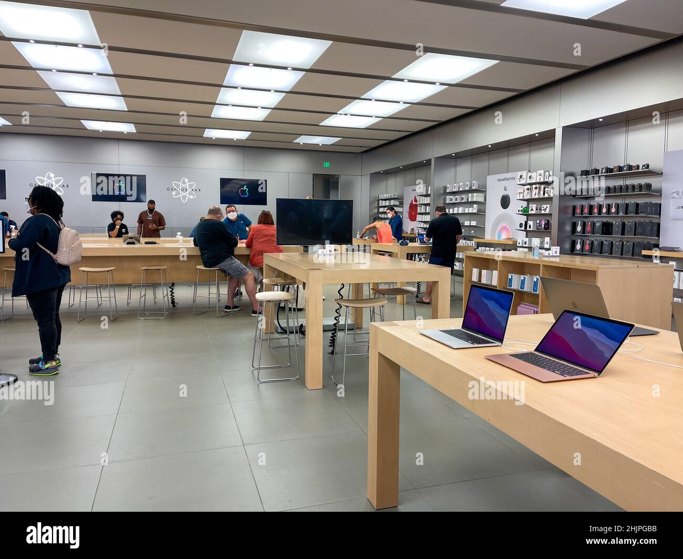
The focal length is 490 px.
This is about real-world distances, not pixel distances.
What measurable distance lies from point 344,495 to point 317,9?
4.98 m

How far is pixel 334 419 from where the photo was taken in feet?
10.7

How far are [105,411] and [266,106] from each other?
25.1 feet

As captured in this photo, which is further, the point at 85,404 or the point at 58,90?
the point at 58,90

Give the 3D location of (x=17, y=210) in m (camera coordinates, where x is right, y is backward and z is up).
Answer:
(-8.42, -12.71, 1.80)

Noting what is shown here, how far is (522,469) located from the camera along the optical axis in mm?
2566

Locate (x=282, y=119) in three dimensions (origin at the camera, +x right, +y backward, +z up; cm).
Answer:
(-130, -1085, 355)

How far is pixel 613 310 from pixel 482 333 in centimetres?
330

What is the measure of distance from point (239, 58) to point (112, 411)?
5.34 metres

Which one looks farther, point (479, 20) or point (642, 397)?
point (479, 20)

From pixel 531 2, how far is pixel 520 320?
438 cm

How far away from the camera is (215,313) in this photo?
6992mm

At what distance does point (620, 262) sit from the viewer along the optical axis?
5172mm

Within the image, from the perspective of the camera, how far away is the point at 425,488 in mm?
2367

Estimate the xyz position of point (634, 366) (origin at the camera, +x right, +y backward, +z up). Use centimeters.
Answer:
(99, -166, -29)

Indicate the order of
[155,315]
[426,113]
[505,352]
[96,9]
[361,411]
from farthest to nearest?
[426,113], [155,315], [96,9], [361,411], [505,352]

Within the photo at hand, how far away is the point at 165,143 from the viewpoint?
13.8 metres

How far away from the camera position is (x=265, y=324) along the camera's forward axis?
5750 millimetres

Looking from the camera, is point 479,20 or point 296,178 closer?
point 479,20

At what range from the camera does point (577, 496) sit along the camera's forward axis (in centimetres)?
230

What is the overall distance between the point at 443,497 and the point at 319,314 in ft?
6.18

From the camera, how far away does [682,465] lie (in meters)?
0.97

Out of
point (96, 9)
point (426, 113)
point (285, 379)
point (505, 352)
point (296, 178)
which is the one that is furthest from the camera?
point (296, 178)
